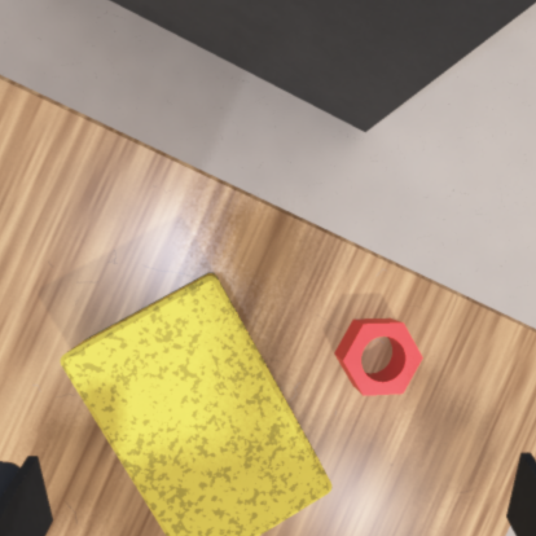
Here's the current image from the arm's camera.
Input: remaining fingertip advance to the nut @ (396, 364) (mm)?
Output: roughly 118 millimeters
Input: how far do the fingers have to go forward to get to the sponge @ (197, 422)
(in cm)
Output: roughly 7.8 centimeters
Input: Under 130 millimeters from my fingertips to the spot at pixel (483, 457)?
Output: no
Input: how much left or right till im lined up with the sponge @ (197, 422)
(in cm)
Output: left by 3.3 centimeters
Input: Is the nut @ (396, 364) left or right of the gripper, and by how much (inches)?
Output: right by 2.1 inches
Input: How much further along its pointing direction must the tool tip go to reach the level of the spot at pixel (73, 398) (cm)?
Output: roughly 10.4 centimeters
